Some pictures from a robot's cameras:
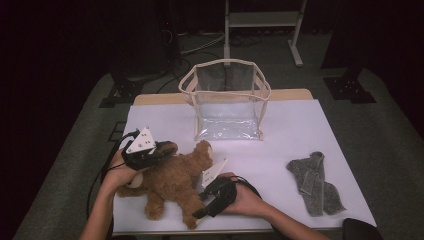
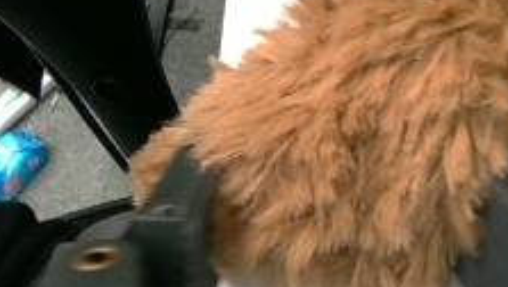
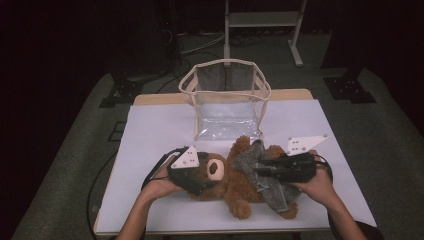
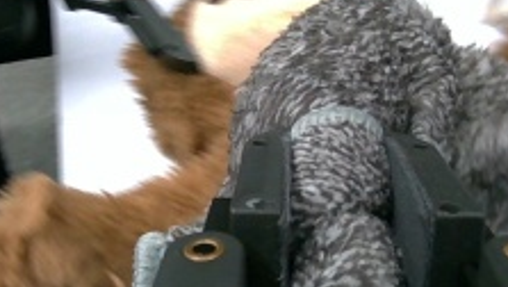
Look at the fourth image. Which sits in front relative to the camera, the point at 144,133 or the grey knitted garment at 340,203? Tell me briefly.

The grey knitted garment at 340,203 sits closer.

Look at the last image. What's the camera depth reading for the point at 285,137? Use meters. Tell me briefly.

The point at 285,137 sits about 0.100 m away.

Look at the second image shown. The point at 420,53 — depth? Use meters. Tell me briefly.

I'd say 0.073 m.

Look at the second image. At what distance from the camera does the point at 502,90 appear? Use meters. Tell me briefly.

That's 0.070 m.

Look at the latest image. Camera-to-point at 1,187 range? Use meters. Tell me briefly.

0.524 m or so.

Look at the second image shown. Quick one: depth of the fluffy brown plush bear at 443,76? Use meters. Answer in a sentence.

The fluffy brown plush bear at 443,76 sits about 0.071 m away.

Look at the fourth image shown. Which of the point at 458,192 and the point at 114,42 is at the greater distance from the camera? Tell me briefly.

the point at 114,42

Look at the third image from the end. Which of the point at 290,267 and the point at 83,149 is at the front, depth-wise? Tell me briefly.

That would be the point at 290,267.

